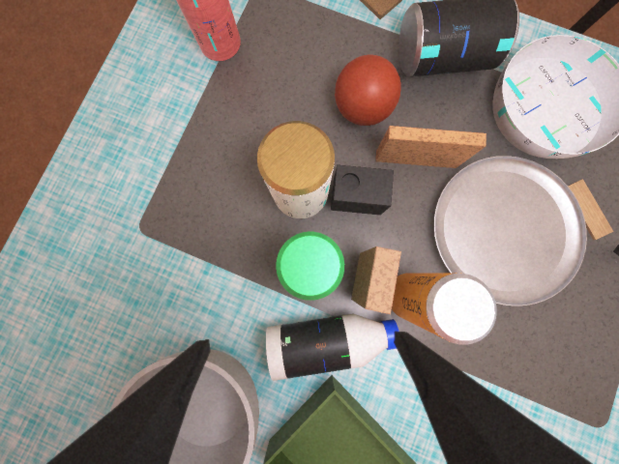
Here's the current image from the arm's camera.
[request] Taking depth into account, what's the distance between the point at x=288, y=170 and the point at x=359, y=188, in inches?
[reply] Approx. 3.9 inches.
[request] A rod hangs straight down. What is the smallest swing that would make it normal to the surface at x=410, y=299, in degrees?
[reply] Approx. 90 deg.
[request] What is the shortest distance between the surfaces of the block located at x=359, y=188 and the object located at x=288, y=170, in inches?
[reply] Approx. 0.2 inches.
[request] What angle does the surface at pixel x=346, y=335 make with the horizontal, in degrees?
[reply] Approx. 23 deg.
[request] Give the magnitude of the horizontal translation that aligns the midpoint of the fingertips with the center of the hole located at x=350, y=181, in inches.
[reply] Approx. 5.0 inches.
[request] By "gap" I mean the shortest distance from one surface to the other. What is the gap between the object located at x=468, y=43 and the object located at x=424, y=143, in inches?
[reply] Approx. 3.3 inches.
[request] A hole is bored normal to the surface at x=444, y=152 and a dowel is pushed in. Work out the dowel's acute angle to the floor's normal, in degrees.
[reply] Approx. 90 deg.
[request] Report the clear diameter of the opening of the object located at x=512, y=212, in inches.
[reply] Approx. 6.8 inches.
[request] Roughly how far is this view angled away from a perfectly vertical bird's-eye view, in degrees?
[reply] Approx. 7 deg.
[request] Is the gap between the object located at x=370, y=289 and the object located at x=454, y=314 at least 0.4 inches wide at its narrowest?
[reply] Yes.
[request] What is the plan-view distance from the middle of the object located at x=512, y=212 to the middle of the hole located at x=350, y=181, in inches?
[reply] Approx. 7.6 inches.
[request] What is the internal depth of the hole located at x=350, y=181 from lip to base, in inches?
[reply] Approx. 0.2 inches.
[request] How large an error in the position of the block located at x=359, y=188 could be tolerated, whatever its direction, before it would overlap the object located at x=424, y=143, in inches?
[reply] Approx. 1.1 inches.
